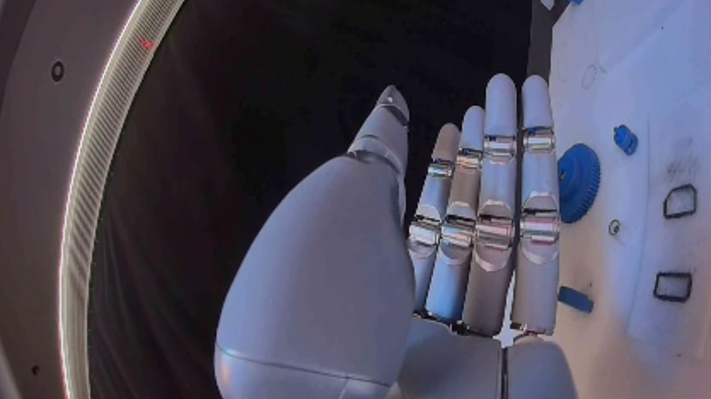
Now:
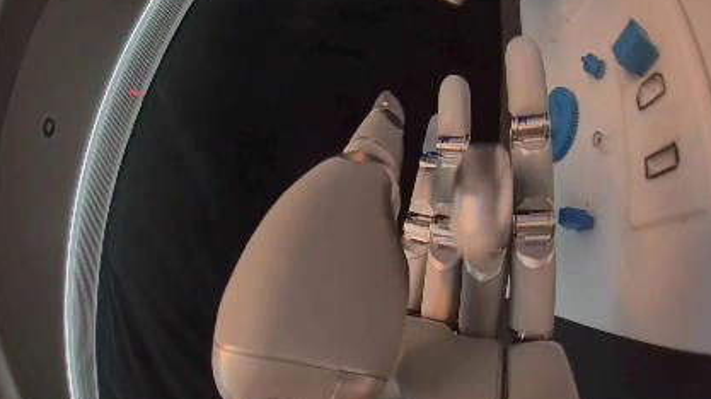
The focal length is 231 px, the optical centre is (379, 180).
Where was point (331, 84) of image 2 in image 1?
[345, 68]
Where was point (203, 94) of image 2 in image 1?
[214, 57]
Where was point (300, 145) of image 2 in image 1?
[307, 127]
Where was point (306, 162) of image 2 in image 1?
[310, 145]
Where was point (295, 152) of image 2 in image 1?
[301, 133]
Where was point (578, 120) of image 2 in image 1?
[598, 189]
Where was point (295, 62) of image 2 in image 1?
[311, 39]
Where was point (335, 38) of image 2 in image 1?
[354, 21]
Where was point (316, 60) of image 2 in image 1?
[332, 41]
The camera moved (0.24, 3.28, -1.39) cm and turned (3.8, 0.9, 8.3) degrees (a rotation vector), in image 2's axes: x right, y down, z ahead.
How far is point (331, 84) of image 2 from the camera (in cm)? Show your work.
Match in image 1: (345, 68)
Lens distortion: too large to triangulate
Depth ≈ 67.5 cm
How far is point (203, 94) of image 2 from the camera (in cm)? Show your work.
Match in image 1: (214, 57)
Lens distortion: too large to triangulate
Depth ≈ 71.2 cm
